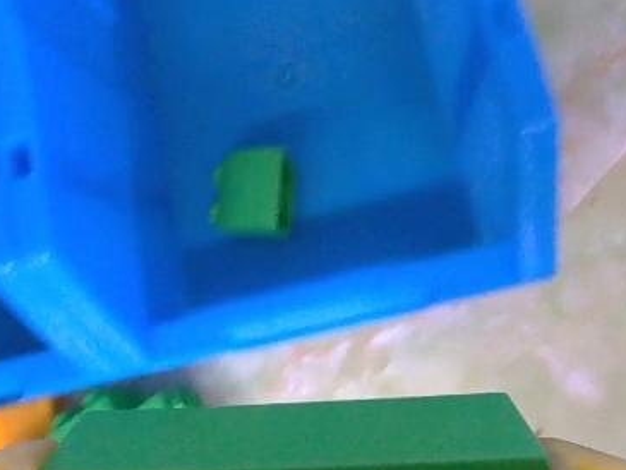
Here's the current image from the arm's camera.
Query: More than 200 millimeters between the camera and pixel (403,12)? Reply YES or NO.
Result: YES
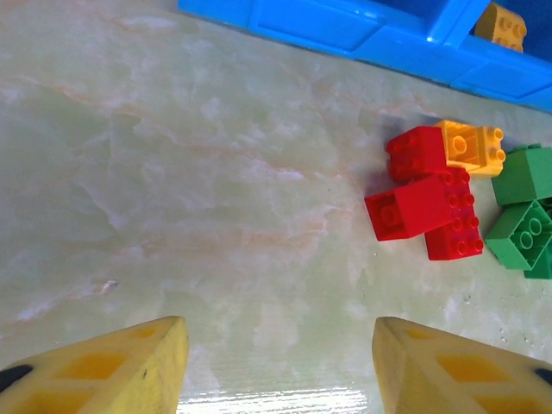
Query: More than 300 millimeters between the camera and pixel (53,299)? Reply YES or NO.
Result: NO
